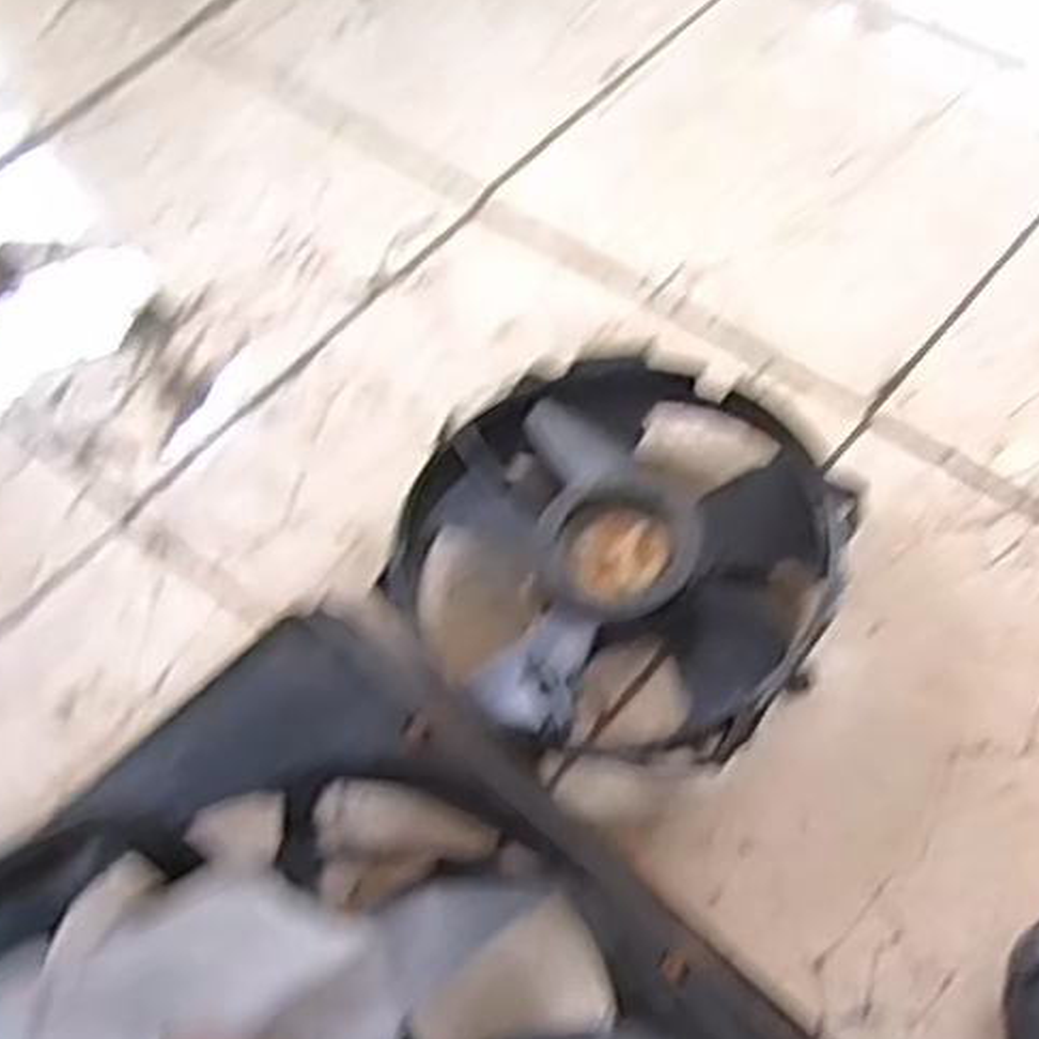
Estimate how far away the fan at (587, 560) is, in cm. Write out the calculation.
Endpoints: (375, 582), (845, 582)
Physical span ≈ 32.6 cm
Span in pixels = 845 − 375 = 470 px
Focal length ≈ 1230 px
Depth = focal length × physical span ÷ span in pixels = 1230 × 32.6 ÷ 470 = 85.3 cm
